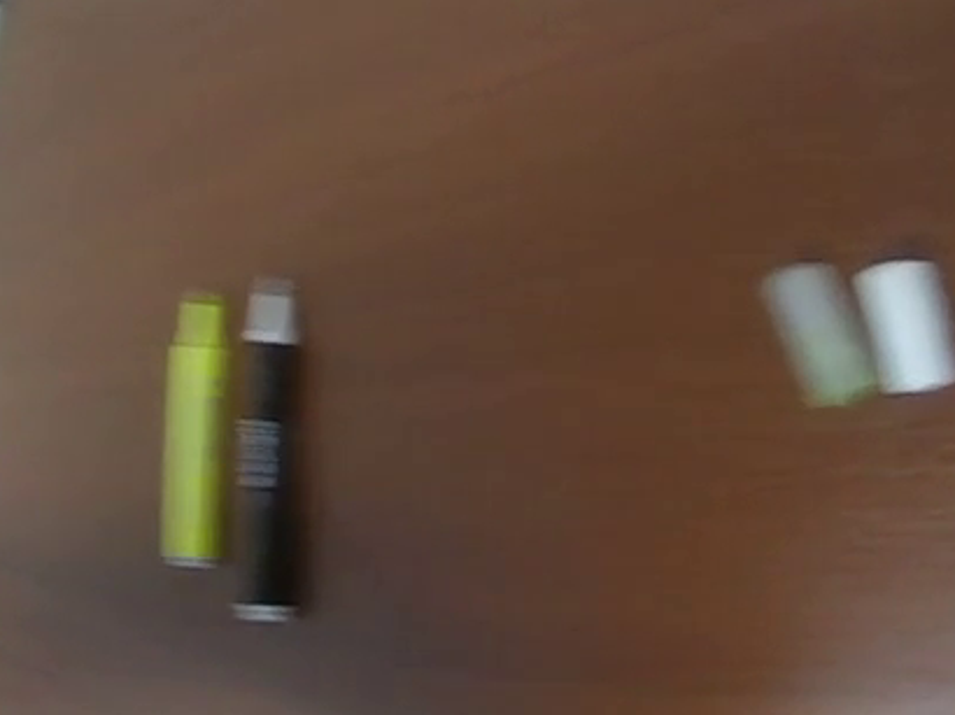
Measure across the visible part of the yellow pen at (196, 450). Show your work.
True size ≈ 12.1 cm
Edge pixels: (192, 565), (202, 295)
Size in pixels = √((202 - 192)² + (565 - 295)²) = 270 px
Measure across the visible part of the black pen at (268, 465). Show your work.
True size ≈ 14.2 cm
Edge pixels: (267, 620), (271, 280)
Size in pixels = √((271 - 267)² + (620 - 280)²) = 340 px
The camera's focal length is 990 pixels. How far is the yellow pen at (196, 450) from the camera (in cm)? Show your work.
Depth = focal length × true size / size in pixels = 990 × 12.1 / 270 = 44.4 cm
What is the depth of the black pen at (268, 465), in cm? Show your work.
Depth = focal length × true size / size in pixels = 990 × 14.2 / 340 = 41.3 cm
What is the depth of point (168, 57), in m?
0.507
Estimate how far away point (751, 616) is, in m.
0.258
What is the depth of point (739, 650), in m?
0.258
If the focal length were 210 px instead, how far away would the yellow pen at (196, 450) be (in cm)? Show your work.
Depth = focal length × true size / size in pixels = 210 × 12.1 / 270 = 9.4 cm
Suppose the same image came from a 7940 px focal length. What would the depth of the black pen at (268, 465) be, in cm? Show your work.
Depth = focal length × true size / size in pixels = 7940 × 14.2 / 340 = 331.6 cm
